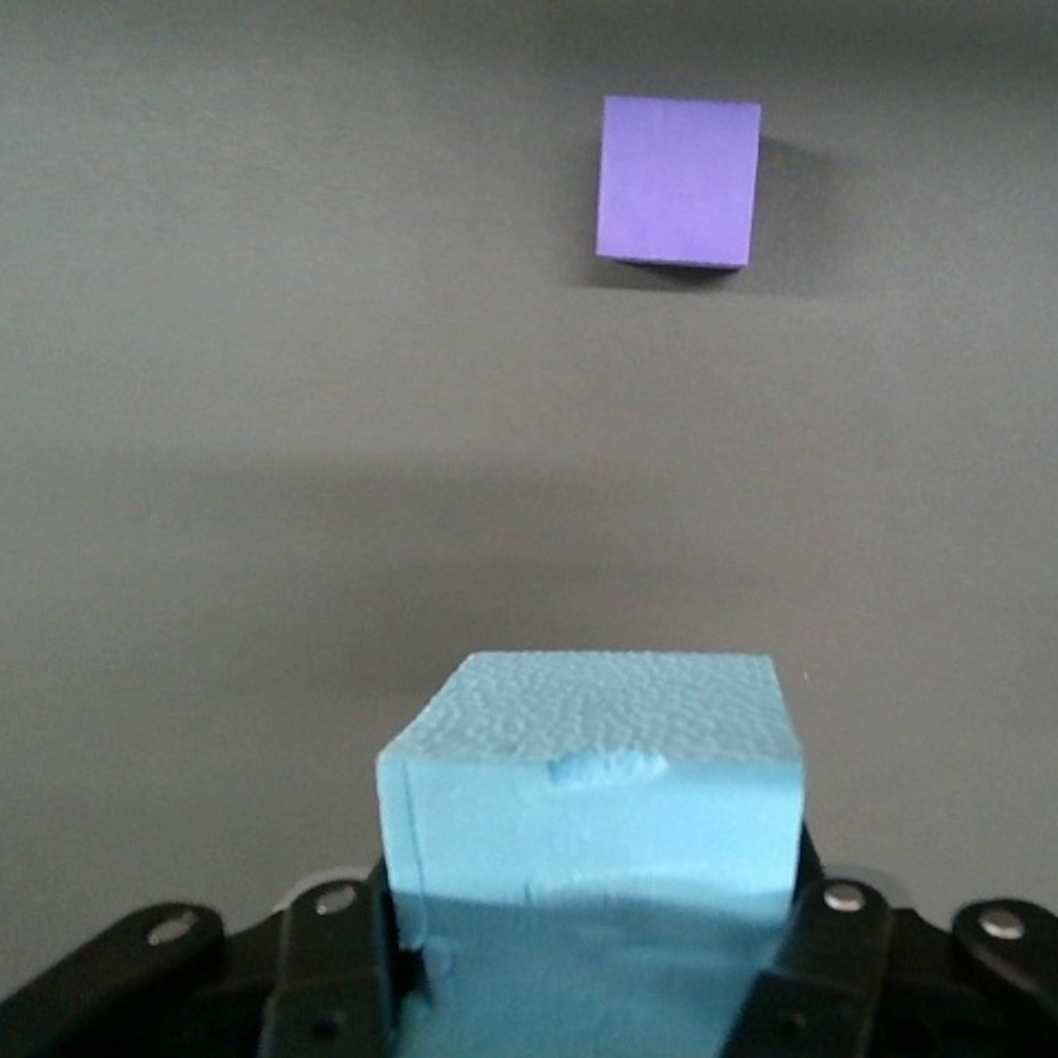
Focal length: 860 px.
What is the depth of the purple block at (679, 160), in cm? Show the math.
Real span ≈ 6.0 cm
Edge pixels: (673, 263), (683, 100)
Span in the image = sqrt((683 - 673)^2 + (263 - 100)^2) = 163 px
Distance = focal length * real span / span in the image = 860 * 6.0 / 163 = 31.7 cm
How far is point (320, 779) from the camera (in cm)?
48.0
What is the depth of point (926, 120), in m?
0.374
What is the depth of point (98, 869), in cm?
50.7
